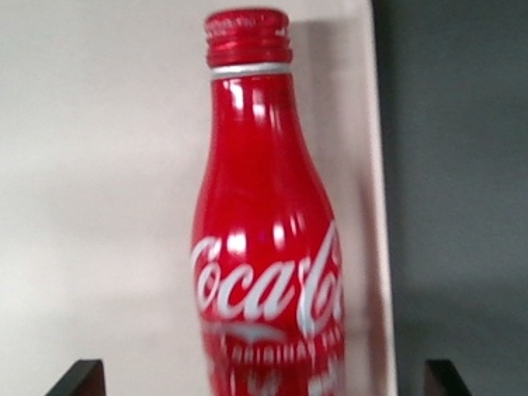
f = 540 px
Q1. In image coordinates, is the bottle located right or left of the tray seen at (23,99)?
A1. right

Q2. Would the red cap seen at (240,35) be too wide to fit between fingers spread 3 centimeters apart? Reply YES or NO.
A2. NO

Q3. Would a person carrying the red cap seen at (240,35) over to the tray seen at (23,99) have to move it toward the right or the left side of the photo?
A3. left

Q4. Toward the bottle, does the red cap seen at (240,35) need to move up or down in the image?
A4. down

